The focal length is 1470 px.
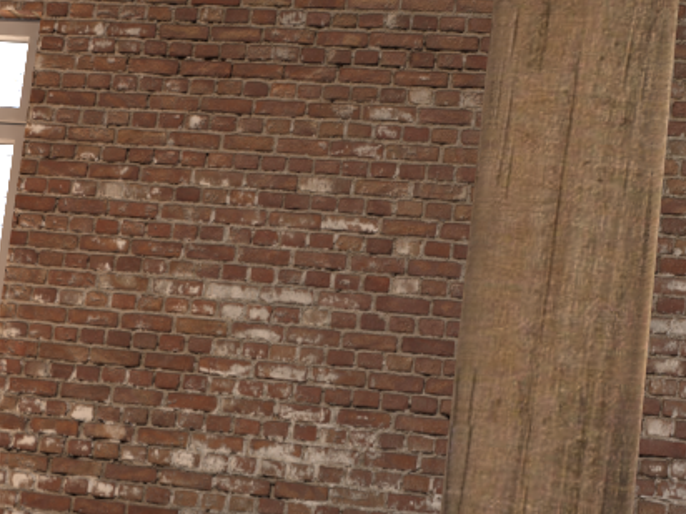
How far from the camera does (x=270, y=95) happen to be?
523 centimetres

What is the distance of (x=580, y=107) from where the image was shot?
7.71 ft

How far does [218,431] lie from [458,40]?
158 cm

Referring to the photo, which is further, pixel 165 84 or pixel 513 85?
pixel 165 84

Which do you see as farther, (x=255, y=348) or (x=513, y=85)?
(x=255, y=348)

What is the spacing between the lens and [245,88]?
17.2ft

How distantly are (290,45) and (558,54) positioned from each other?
2.97m

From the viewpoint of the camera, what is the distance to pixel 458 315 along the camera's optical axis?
4973 mm

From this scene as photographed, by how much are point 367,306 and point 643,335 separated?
279 centimetres

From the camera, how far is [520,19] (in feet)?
7.85

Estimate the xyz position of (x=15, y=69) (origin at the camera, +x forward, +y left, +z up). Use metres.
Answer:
(5.51, 1.23, 0.71)

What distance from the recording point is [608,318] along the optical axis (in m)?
2.28

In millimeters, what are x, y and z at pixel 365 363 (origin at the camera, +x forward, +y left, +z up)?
(4990, -77, -363)

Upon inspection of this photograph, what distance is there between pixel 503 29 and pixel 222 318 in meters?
2.85

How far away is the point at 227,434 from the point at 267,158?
38.6 inches

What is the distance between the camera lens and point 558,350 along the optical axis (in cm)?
228

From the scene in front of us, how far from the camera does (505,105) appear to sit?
237 cm

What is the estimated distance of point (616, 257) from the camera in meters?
2.29

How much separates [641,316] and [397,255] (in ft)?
9.17

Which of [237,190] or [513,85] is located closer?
[513,85]

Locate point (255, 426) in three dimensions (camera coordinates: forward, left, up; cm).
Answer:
(500, 30, -58)
